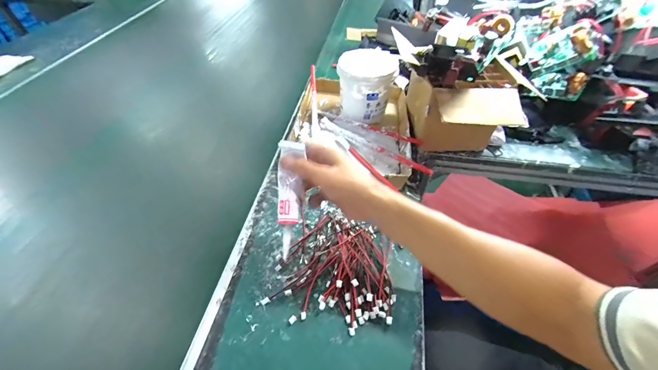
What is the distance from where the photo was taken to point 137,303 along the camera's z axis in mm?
1112

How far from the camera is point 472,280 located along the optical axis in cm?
30.8

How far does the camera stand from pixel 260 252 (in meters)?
0.445

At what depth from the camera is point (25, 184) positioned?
0.876 m

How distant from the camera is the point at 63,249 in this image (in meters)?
0.947

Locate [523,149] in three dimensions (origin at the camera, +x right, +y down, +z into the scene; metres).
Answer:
(0.392, -0.072, 0.582)

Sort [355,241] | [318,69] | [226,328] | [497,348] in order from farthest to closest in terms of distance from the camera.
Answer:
[318,69] > [497,348] > [355,241] > [226,328]

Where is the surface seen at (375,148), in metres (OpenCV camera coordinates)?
(0.091, -0.071, 0.565)

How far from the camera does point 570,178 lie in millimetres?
574

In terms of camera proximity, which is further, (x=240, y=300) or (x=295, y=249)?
(x=295, y=249)

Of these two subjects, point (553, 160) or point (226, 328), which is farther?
point (553, 160)

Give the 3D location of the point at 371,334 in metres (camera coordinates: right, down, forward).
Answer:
(0.055, 0.193, 0.370)

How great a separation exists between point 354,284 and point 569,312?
0.230 meters

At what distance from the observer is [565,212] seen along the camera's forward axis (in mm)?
983

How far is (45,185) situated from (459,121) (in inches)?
48.10

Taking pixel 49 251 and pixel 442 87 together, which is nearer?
pixel 442 87

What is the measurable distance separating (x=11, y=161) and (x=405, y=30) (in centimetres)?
119.5

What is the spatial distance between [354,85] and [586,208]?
999mm

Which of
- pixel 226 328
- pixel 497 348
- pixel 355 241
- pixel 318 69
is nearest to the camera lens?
pixel 226 328

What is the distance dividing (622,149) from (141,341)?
4.931ft

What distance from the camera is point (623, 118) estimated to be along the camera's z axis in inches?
21.49

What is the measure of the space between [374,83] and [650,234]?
1.257 metres

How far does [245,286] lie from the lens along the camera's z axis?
411mm
